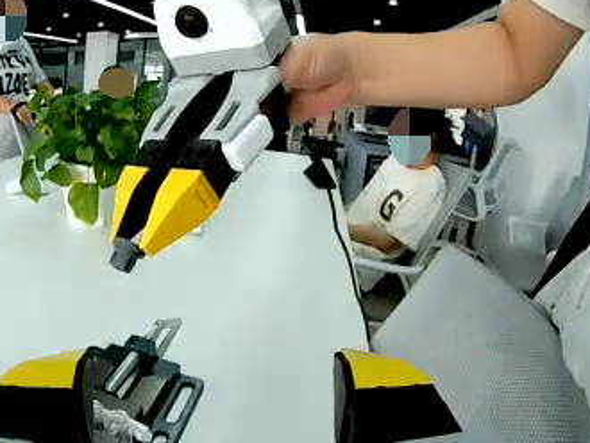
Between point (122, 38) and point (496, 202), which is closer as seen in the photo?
point (496, 202)

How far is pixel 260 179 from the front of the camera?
1271mm

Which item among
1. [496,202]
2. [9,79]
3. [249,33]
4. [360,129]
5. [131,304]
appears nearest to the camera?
[249,33]

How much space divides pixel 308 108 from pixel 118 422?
0.282 meters

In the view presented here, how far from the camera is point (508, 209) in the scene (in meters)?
2.129

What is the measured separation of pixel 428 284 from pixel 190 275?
353mm

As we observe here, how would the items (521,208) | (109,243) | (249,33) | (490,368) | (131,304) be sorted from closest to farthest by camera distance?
(249,33) < (490,368) < (131,304) < (109,243) < (521,208)

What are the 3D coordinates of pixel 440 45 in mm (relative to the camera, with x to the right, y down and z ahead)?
(132, -143, 282)

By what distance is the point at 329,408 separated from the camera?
357 millimetres

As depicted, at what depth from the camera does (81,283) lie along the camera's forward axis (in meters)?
0.480

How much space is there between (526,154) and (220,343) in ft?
7.423

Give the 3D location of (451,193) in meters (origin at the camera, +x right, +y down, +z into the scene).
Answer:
(0.529, -0.082, 1.189)

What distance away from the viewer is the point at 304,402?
0.360m

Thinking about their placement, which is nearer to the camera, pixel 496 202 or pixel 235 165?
pixel 235 165

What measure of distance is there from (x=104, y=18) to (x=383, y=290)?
19.065 feet

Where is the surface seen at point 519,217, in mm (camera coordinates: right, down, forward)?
(1383, 1, 2009)

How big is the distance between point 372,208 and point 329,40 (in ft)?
3.650

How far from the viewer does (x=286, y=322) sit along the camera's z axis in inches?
19.74

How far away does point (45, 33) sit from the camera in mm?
4616

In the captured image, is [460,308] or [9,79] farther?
[9,79]

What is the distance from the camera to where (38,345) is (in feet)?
1.105

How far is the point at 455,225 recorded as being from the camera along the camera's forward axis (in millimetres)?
2754

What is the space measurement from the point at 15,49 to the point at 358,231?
5.324 ft
